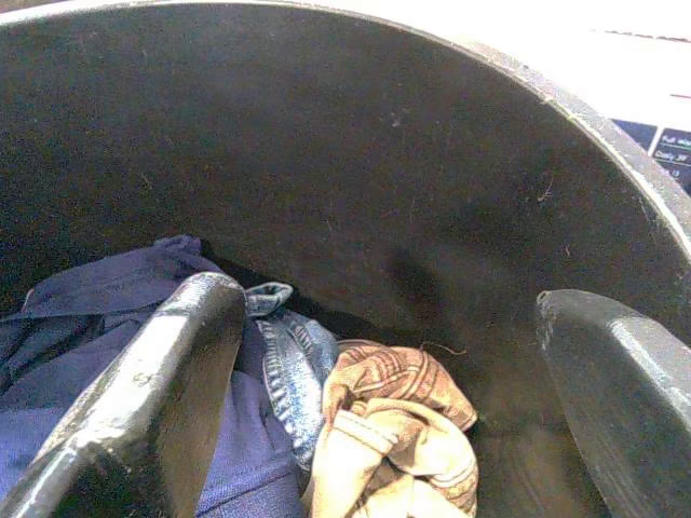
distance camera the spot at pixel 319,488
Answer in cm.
19.5 centimetres
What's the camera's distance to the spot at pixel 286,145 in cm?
23.0 centimetres
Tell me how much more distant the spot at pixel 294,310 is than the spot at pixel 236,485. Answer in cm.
13.7 centimetres
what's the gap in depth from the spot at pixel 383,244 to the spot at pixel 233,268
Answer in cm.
4.9 centimetres
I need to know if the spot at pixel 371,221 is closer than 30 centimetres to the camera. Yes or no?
yes
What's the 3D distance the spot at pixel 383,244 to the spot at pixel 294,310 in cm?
9.2 centimetres
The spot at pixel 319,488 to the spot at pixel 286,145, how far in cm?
16.7 centimetres
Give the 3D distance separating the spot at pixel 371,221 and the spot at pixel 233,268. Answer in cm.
11.1 centimetres
